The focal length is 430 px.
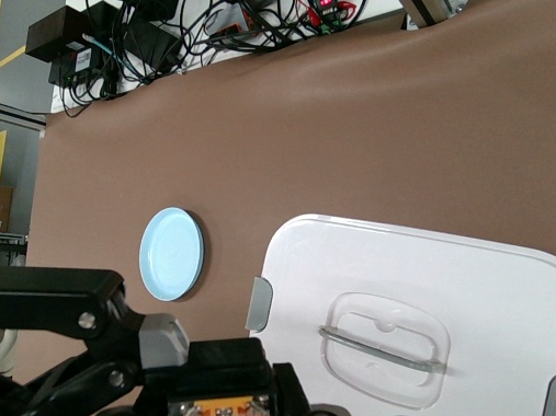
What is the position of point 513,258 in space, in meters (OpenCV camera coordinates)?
(0.194, 0.043, 0.359)

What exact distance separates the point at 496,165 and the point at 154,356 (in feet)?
1.646

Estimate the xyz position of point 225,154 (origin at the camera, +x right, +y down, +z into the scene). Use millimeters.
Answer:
(-99, -98, 791)

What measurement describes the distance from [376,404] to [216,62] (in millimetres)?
685

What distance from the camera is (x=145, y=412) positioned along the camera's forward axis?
118 mm

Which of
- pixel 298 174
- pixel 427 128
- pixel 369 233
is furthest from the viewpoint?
pixel 298 174

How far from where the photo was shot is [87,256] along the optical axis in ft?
3.338

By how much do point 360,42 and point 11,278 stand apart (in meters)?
0.633

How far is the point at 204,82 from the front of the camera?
856 mm

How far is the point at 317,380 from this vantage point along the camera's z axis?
0.445 metres

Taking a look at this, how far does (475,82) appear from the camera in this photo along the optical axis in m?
0.551

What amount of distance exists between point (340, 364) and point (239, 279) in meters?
0.321

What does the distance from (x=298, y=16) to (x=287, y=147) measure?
231 mm

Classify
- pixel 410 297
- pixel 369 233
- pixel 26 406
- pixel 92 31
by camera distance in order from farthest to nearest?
1. pixel 92 31
2. pixel 369 233
3. pixel 410 297
4. pixel 26 406

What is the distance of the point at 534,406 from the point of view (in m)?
0.334

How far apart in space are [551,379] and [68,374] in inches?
13.77

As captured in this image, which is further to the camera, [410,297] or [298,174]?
[298,174]

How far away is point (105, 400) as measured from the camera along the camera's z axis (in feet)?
0.417

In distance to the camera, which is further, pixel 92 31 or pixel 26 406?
pixel 92 31

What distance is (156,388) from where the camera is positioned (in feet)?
0.432

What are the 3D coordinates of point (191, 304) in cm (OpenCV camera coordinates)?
(-16.4, 18.3, 78.4)

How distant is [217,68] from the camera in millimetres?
841
